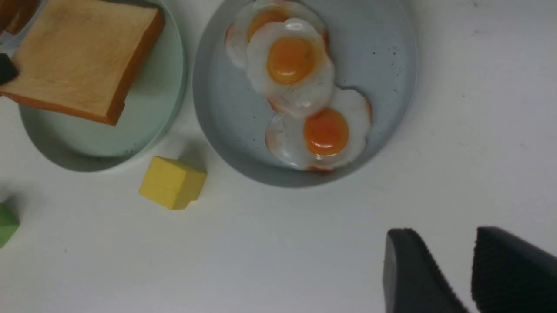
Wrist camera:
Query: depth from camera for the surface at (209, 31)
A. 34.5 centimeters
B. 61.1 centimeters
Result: A
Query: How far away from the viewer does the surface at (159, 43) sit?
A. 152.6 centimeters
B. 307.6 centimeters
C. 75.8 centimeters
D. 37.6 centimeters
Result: D
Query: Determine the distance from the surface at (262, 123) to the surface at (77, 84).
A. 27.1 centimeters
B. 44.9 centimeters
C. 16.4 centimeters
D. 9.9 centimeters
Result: C
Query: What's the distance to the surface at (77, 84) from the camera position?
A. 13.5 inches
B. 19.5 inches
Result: A
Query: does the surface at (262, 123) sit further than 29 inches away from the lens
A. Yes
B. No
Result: B
